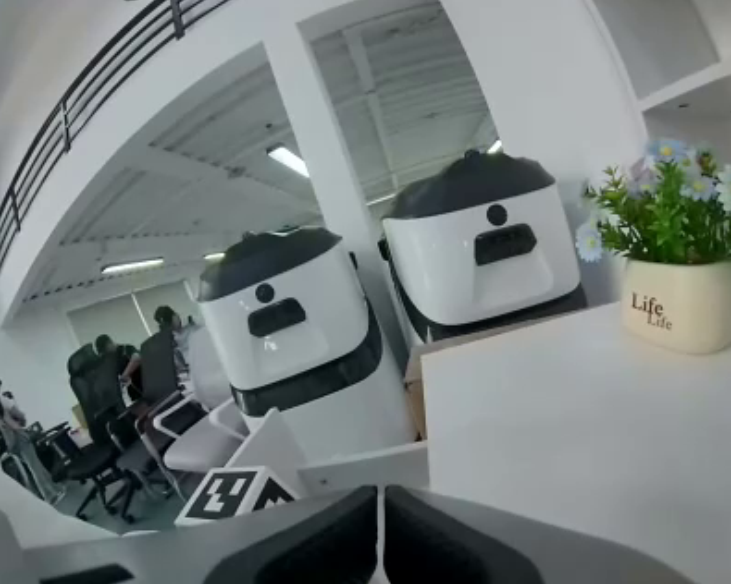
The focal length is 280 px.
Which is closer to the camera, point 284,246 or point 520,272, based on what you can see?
point 520,272

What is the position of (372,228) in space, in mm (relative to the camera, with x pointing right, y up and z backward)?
(39, 351, -1553)

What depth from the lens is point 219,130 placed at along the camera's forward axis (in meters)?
2.49

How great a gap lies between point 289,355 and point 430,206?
56.0 cm

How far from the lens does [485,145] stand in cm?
444.8

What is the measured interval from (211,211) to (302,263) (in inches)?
168.93

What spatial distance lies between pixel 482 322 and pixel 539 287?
182mm

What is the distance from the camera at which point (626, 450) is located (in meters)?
0.11

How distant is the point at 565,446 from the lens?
0.448 ft

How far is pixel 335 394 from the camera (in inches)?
31.39

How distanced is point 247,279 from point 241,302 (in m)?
0.06

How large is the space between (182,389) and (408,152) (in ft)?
14.47

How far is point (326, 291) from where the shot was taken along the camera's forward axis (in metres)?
0.81

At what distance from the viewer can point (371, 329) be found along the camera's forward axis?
882 millimetres

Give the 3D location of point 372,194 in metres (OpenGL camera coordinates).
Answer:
(0.106, 1.543, -4.461)

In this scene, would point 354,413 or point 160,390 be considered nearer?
point 354,413

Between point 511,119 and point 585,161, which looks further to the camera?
point 511,119

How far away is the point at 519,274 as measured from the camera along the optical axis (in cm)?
67.4

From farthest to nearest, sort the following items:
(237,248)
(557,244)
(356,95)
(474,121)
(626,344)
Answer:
(474,121) > (356,95) > (237,248) > (557,244) > (626,344)

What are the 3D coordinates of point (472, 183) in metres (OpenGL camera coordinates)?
(0.261, 0.277, -0.670)

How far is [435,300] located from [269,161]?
351.1 centimetres

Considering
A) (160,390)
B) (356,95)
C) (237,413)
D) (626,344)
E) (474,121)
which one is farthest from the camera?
(474,121)

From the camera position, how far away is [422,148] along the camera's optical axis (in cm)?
437.0
